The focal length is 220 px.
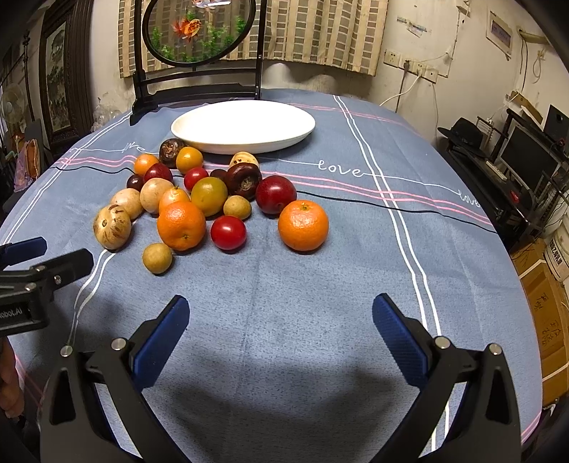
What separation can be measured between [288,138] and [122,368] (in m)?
0.302

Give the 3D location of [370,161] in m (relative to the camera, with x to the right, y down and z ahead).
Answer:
(0.138, -0.112, 0.322)

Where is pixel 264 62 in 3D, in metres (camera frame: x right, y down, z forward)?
(-0.100, -0.876, 0.894)

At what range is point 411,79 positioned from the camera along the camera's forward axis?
842 millimetres

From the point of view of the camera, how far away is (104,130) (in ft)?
1.268

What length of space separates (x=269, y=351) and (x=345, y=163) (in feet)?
0.903

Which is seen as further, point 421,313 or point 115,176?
point 115,176

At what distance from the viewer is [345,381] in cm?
12.0

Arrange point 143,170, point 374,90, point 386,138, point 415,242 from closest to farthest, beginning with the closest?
point 415,242
point 143,170
point 386,138
point 374,90

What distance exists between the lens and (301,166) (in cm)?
29.9

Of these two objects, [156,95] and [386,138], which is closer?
[386,138]

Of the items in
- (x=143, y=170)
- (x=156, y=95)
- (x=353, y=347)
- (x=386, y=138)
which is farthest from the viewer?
(x=156, y=95)

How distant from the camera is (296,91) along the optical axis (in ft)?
1.949

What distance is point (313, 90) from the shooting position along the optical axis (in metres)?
1.002

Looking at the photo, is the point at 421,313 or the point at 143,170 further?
the point at 143,170

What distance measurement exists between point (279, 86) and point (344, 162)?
968 millimetres

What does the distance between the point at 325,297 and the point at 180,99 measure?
600mm

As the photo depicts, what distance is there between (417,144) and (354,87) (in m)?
0.786

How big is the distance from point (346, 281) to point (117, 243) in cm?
21.6

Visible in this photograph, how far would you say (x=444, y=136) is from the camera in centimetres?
102.6

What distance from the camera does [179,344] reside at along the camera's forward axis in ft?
0.420

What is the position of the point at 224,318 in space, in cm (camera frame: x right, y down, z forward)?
(-4.3, 6.3, 14.7)

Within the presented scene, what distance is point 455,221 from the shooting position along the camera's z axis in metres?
0.238
